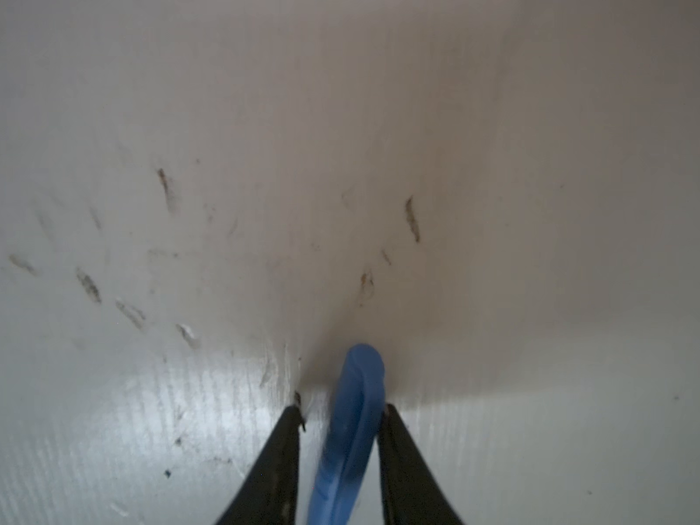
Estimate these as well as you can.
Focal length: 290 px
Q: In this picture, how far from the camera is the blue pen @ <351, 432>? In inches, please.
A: 3.6 in
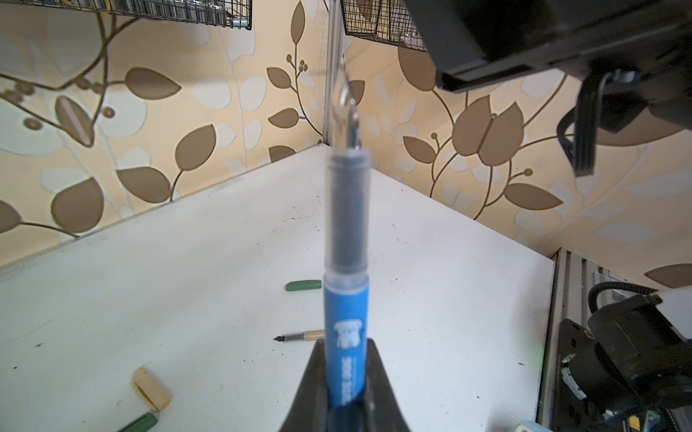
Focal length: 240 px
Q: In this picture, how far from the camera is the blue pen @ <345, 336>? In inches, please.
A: 2.4 in
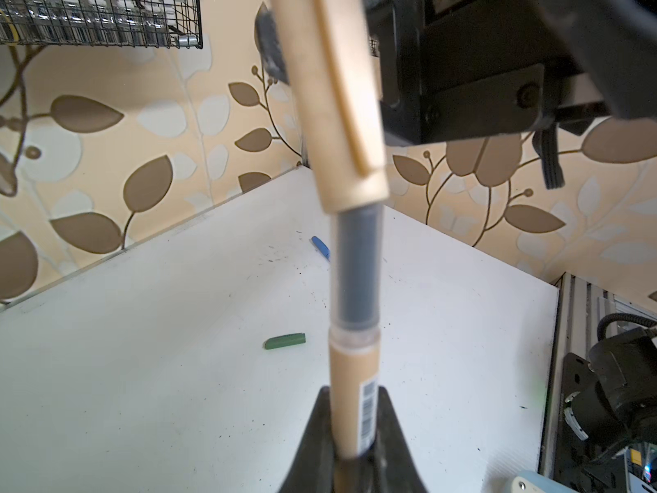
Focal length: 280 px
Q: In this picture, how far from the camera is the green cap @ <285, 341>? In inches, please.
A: 16.3 in
